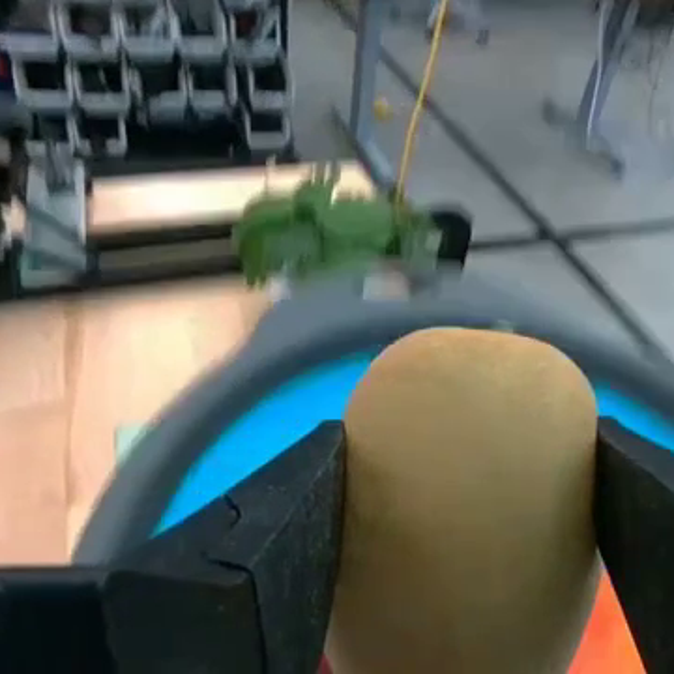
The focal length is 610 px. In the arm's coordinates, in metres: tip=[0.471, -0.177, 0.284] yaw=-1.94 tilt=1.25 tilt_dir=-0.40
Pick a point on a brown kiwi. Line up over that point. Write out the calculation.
Brown kiwi: at (470, 489)
Where the gripper would land: (462, 444)
Offset right in the picture ≈ -0.001 m
Offset up in the picture ≈ -0.017 m
Picture right, in the arm's axes = (cos(yaw), sin(yaw)) = (cos(-1.94), sin(-1.94)) = (-0.361, -0.933)
Picture up, in the arm's axes = (-sin(yaw), cos(yaw)) = (0.933, -0.361)
Move = offset right * picture right + offset up * picture up = -0.001 * (-0.361, -0.933) + (-0.017) * (0.933, -0.361) = (-0.016, 0.007) m
Target = tip + move = (0.471, -0.177) + (-0.016, 0.007) = (0.455, -0.170) m
Distance to move = sqrt((-0.016)^2 + 0.007^2) = 0.017 m
Lined up before moving (within 0.02 m)? 0.017 < 0.02, so yes
